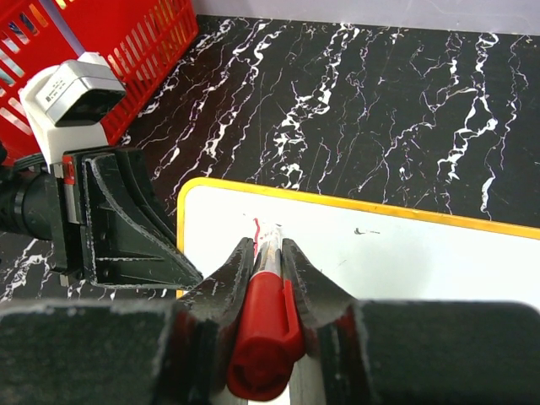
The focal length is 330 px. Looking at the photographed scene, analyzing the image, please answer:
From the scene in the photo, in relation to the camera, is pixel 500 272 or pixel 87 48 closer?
pixel 500 272

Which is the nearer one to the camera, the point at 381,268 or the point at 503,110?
the point at 381,268

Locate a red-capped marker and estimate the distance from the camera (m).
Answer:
(263, 325), 0.071 m

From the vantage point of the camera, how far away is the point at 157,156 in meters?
0.493

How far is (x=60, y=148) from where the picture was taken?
22.4 cm

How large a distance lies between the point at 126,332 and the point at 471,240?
20.4 centimetres

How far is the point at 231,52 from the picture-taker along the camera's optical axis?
589 mm

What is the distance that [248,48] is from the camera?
0.586 meters

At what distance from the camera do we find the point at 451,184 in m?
0.379

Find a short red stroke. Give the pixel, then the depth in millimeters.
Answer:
(255, 226), 228 millimeters

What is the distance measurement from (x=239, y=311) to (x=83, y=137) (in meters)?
0.227

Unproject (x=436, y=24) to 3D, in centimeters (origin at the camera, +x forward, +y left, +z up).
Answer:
(51.2, -25.6, 28.6)

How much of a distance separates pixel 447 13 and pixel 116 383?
2.046ft

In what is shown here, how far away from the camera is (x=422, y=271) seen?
202mm

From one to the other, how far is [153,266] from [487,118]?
0.428m

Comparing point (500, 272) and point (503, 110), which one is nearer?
point (500, 272)

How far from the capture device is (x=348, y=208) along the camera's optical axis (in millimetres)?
208

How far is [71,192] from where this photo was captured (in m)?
0.225

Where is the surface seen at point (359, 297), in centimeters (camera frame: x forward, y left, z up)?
(21.7, -5.6, -6.0)
